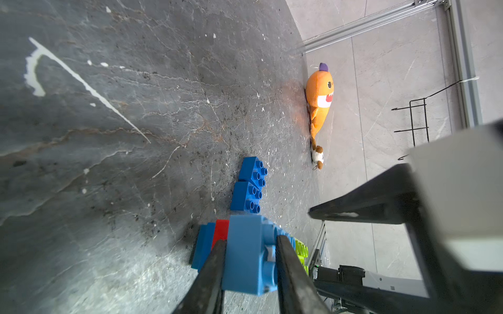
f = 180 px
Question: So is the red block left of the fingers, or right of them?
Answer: To grasp the red block, the jaws have to slide left.

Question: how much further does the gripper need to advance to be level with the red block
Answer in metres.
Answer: The approach-axis offset between the TCP and the red block is 0.030 m.

